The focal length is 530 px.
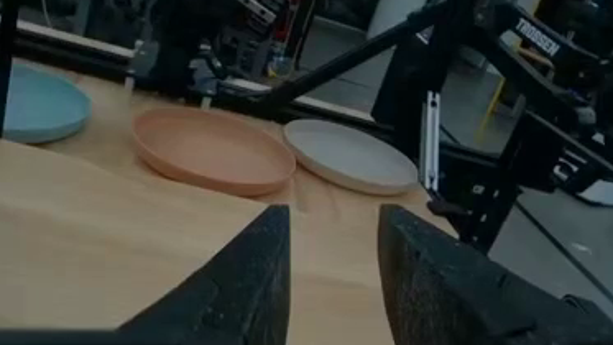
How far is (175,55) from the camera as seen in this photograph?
723 millimetres

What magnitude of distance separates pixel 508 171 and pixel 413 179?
4.94 inches

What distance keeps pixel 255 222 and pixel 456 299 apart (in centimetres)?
3.9

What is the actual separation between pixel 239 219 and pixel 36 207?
0.148m

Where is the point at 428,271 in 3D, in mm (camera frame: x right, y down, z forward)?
(18, 14, 78)

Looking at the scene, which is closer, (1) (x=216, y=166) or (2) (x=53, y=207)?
(2) (x=53, y=207)

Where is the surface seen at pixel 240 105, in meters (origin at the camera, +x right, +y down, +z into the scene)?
(-0.098, -0.100, 0.788)

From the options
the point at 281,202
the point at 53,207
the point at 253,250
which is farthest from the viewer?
the point at 281,202

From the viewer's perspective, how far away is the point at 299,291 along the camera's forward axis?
36.6 centimetres

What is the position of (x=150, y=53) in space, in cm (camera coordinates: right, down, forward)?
(-22.0, -16.8, 73.5)

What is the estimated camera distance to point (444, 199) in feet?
2.327

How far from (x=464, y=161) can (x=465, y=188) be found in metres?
0.038

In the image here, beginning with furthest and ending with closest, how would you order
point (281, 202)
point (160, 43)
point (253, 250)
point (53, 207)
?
1. point (160, 43)
2. point (281, 202)
3. point (53, 207)
4. point (253, 250)

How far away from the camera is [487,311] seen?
65 millimetres

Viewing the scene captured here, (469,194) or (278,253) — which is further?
(469,194)

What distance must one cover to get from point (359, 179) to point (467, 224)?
0.177 m

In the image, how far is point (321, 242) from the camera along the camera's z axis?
0.435 meters

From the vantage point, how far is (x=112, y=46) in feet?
2.716

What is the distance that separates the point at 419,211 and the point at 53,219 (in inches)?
17.02

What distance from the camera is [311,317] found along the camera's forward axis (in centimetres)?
34.6

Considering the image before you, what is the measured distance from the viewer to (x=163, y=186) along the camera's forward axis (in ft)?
1.422

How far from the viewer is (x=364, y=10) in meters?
3.815

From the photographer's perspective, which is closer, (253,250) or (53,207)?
(253,250)
